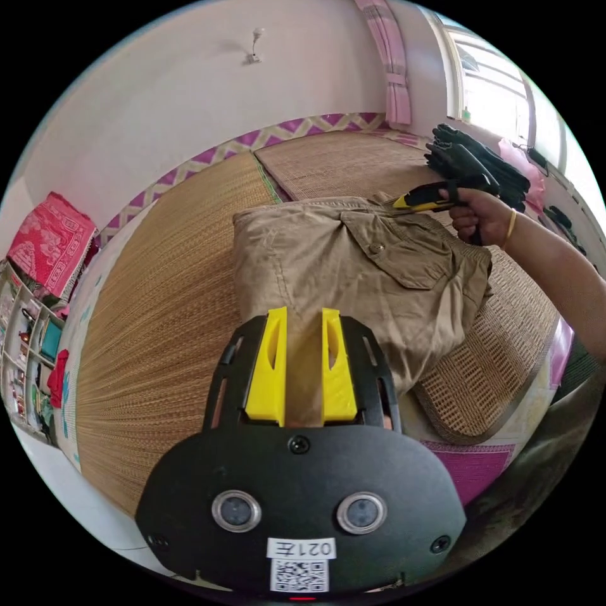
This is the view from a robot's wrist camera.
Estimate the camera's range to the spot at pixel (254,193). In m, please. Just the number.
0.675

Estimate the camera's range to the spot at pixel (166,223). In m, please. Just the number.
0.787

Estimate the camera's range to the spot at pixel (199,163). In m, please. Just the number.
1.416

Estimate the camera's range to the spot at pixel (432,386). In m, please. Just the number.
0.234

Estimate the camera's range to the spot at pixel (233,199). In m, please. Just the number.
0.695

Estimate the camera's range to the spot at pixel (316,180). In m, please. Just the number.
0.648

